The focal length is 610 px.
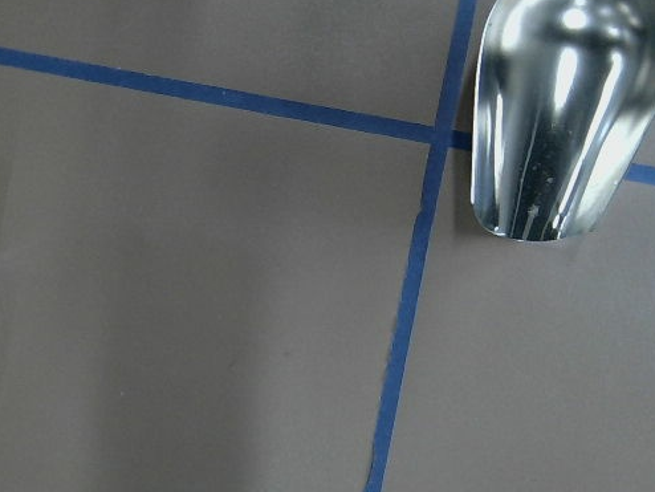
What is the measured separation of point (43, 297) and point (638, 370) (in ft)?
1.129

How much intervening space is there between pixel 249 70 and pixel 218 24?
33 millimetres

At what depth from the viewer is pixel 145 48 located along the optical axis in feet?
1.152

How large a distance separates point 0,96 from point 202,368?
197mm

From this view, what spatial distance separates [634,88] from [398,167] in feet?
0.412

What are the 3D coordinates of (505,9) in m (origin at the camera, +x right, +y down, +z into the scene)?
(0.092, -0.122, 0.324)

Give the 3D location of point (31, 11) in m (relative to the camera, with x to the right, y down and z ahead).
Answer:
(-0.172, -0.137, 0.349)

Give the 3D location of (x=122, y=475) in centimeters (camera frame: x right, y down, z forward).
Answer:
(-11.9, 13.4, 34.9)

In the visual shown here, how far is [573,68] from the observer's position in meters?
0.327

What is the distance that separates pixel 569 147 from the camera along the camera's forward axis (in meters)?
0.331

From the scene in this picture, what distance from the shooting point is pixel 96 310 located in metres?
0.349

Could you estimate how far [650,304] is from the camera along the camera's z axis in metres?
0.358

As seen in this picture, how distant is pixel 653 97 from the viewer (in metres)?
0.326

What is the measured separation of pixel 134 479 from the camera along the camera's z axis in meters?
0.349

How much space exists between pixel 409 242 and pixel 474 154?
0.196 feet

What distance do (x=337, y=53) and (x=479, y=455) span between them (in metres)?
0.244

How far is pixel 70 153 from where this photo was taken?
349 millimetres

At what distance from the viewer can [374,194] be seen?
35.4cm
